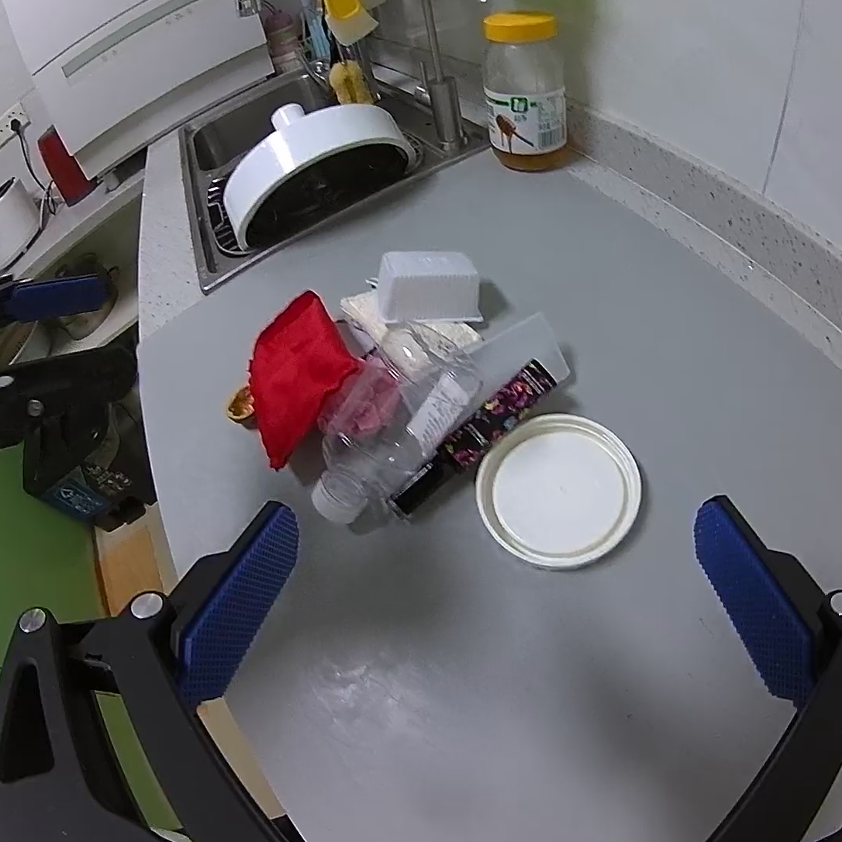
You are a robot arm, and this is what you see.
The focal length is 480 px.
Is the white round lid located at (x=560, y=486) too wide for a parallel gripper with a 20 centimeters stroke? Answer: No
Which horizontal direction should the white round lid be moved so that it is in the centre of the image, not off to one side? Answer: left
